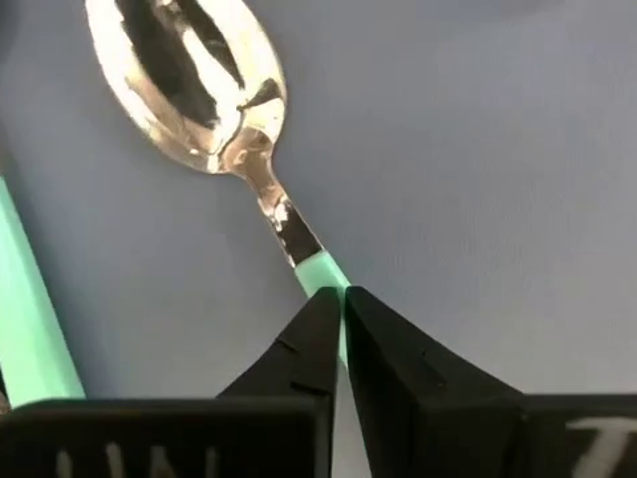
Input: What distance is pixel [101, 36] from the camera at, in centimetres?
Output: 10.7 centimetres.
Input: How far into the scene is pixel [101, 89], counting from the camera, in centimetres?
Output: 11.3 centimetres.
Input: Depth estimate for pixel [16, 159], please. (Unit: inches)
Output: 4.6 inches.
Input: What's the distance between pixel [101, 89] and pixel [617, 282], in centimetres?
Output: 15.6 centimetres.
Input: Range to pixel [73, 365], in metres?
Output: 0.122 metres.
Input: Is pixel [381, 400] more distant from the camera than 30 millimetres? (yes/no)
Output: Yes.
